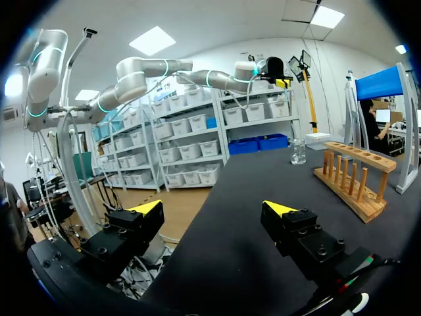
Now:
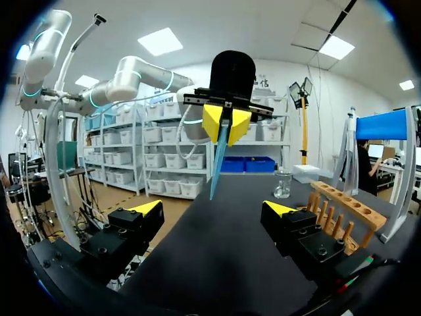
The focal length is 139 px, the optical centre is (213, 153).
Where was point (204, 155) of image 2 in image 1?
[217, 141]
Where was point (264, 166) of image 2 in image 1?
[277, 142]
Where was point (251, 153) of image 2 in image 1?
[263, 131]
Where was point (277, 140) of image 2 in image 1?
[285, 115]
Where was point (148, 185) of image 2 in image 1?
[168, 180]
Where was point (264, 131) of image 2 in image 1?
[272, 108]
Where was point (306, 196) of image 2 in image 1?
[321, 160]
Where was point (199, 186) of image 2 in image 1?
[217, 172]
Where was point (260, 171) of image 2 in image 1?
[274, 148]
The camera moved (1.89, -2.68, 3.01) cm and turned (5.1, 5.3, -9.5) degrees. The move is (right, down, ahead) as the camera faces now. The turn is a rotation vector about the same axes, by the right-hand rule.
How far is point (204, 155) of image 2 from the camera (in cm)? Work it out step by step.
In image 1: (217, 141)
Lens distortion: small
Corrected for the turn = (217, 141) rotated by (-5.1, -5.3, 9.5) degrees = (205, 153)
Disparity in y = 153 - 155 = -2 px, too small to triangulate
Depth ~ 207.9 cm
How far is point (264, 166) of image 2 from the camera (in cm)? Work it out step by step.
In image 1: (277, 142)
Lens distortion: too large to triangulate
Depth ~ 178.1 cm
